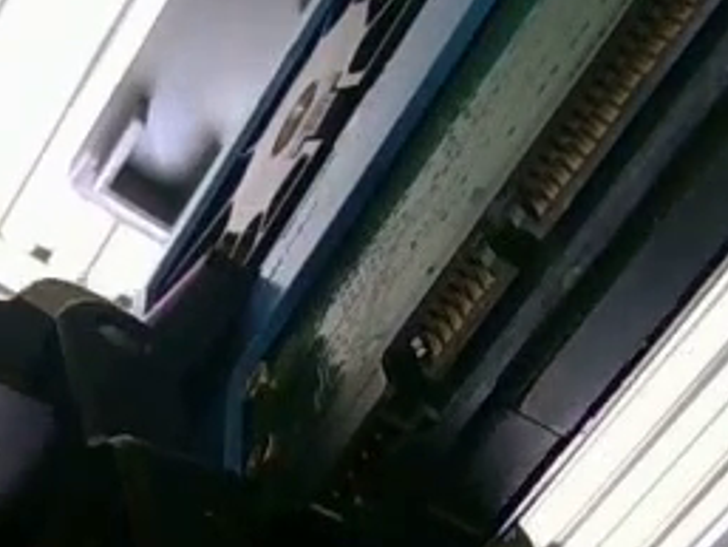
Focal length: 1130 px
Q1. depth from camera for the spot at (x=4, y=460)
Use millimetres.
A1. Roughly 107 millimeters

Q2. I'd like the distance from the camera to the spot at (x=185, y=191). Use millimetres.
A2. Roughly 447 millimeters

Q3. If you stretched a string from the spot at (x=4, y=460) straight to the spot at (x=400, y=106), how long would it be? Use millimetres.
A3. Roughly 59 millimeters

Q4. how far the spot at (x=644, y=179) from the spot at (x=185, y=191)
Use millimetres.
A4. Roughly 357 millimeters

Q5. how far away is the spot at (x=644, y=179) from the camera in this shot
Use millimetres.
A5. Roughly 104 millimeters

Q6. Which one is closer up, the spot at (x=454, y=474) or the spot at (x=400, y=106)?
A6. The spot at (x=454, y=474)

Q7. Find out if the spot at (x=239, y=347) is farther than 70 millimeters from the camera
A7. Yes

